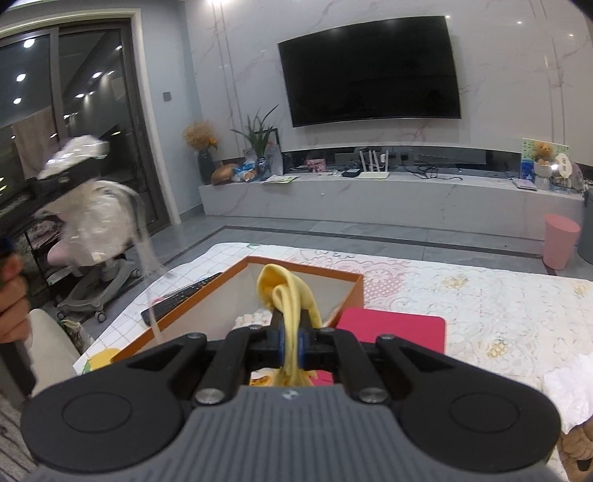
Would you say point x=65, y=285 lies more than 310 cm from where the camera is?
=> nope
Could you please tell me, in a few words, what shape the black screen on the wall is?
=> A wide rectangle
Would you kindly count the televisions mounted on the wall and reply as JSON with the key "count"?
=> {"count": 1}
Depth of the patterned tablecloth at pixel x=481, y=304 from the viewer? Tell me briefly.
=> Roughly 40 cm.
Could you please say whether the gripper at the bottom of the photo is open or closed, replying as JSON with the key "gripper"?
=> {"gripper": "closed"}
